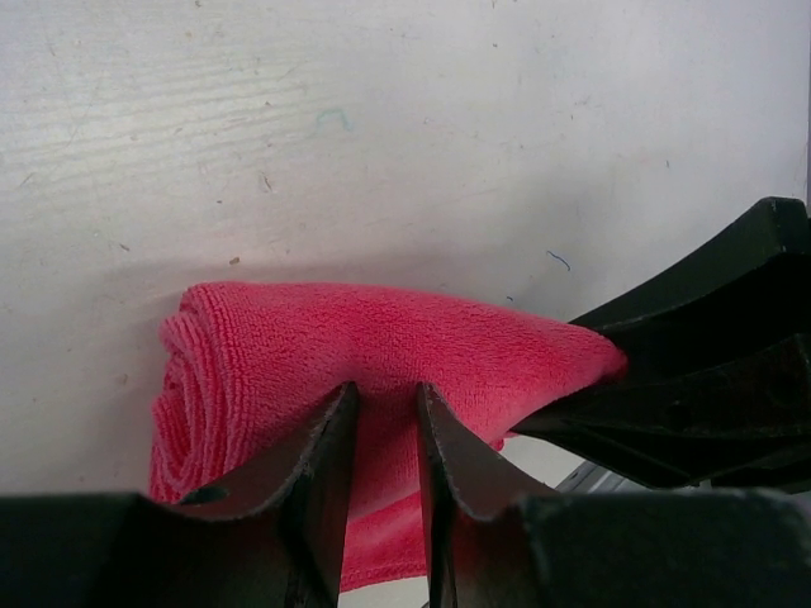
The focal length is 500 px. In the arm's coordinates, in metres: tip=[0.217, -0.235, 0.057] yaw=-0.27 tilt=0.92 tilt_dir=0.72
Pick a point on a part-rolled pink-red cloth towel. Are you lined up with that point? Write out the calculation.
Part-rolled pink-red cloth towel: pixel (257, 351)
Where the gripper would land if it went straight down: (386, 389)
Offset right in the picture ≈ -0.037 m
Offset up in the picture ≈ 0.016 m
Picture right, in the arm's axes = (cos(yaw), sin(yaw)) = (cos(-0.27), sin(-0.27)) = (0.964, -0.267)
Picture up, in the arm's axes = (-sin(yaw), cos(yaw)) = (0.267, 0.964)
Move = offset right * picture right + offset up * picture up = -0.037 * (0.964, -0.267) + 0.016 * (0.267, 0.964) = (-0.031, 0.025) m
New position = tip + move = (0.217, -0.235) + (-0.031, 0.025) = (0.186, -0.210) m
Distance to move = sqrt((-0.031)^2 + 0.025^2) = 0.040 m
Lined up (within 0.02 m)? 0.040 >= 0.02, so no
